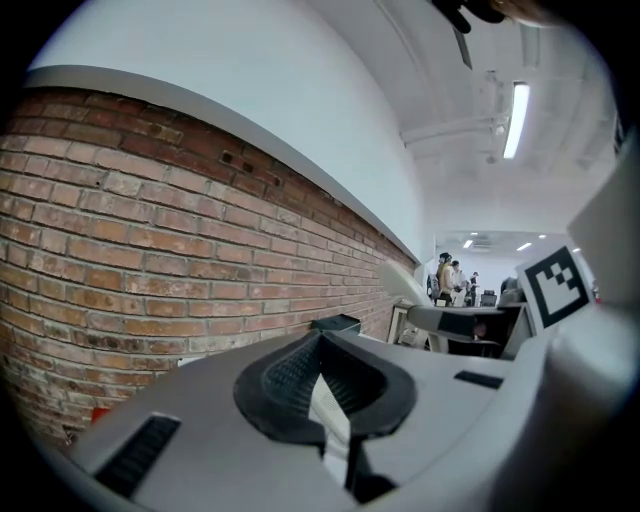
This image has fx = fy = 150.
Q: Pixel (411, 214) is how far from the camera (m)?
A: 1.69 m
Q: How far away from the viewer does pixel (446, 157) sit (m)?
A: 1.94 m
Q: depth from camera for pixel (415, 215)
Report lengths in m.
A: 1.91 m
